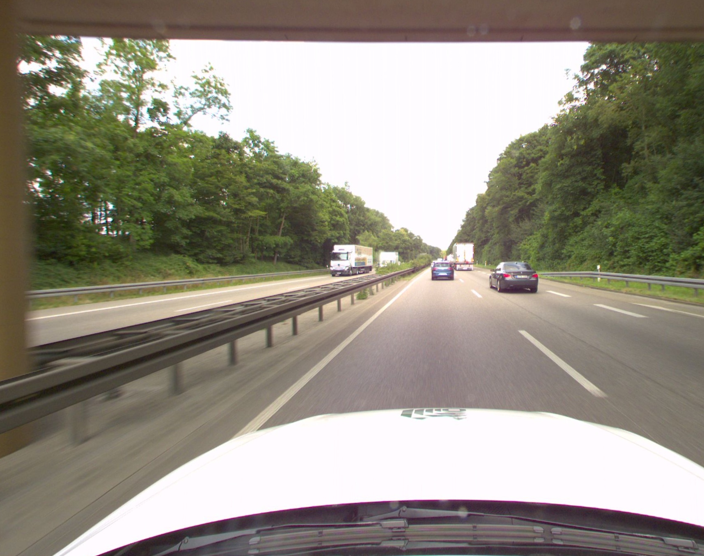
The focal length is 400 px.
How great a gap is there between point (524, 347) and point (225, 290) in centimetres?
2598

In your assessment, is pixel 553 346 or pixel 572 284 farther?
pixel 572 284

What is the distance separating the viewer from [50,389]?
11.2 ft

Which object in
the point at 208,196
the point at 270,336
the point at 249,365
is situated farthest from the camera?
the point at 208,196

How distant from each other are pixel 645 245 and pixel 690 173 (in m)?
4.12

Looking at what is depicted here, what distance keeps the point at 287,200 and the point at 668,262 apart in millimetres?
41741

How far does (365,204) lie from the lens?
79053 millimetres

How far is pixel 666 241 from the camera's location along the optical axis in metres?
17.4

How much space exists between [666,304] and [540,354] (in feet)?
29.8

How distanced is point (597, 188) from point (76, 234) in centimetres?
3584

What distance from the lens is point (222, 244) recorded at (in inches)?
1647

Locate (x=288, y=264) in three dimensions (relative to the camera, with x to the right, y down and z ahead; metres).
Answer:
(-8.42, -2.02, 58.60)

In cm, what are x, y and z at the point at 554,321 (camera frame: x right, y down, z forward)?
(501, 107, 917)

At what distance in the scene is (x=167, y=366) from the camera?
4.56 m

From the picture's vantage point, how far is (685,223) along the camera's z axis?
53.6 ft

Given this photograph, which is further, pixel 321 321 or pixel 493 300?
pixel 493 300

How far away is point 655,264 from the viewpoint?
729 inches

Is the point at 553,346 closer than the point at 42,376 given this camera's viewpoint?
No

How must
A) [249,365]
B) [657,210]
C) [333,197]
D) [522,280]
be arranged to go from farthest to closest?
[333,197], [657,210], [522,280], [249,365]

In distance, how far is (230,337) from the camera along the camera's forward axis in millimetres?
5797

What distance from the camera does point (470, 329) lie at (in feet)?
28.0

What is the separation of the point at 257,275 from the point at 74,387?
119 ft

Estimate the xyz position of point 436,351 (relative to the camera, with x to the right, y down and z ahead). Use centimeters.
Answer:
(145, 122, 662)
